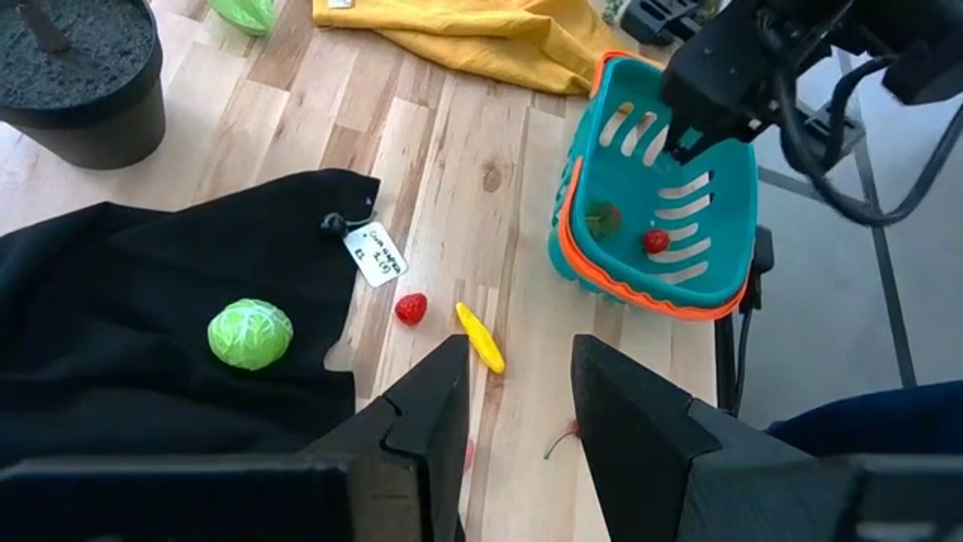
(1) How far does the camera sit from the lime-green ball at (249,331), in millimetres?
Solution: 319 mm.
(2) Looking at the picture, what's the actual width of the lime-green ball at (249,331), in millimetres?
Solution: 48 mm.
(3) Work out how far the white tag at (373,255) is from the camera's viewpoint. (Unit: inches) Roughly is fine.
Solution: 16 in.
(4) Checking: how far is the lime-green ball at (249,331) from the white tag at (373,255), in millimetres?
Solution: 121 mm.
